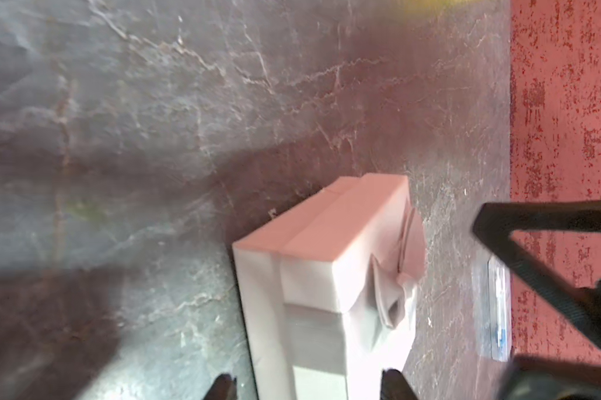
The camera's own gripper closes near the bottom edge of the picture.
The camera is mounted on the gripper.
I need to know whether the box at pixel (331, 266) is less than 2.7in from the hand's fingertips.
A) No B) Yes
B)
